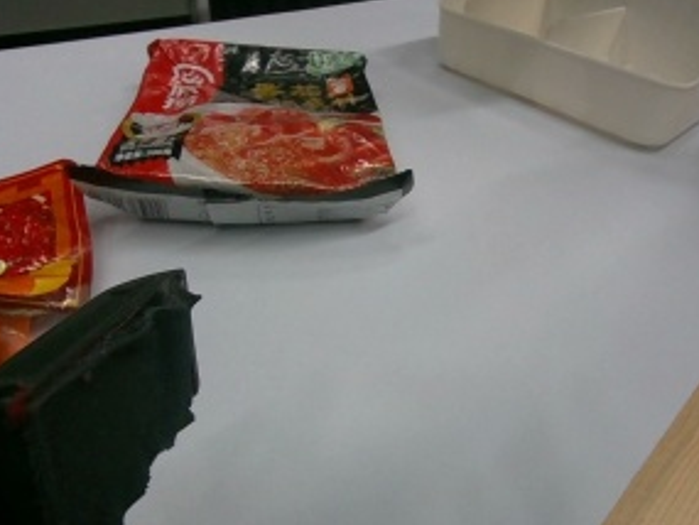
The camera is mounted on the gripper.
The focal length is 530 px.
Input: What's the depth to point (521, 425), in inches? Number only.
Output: 7.5
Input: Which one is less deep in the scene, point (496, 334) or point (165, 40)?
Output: point (496, 334)
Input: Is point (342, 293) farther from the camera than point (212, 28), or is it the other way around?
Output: point (212, 28)
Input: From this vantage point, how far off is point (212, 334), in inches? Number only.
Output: 8.6
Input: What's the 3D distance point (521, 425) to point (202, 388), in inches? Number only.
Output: 4.6
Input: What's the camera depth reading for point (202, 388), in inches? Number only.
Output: 7.8
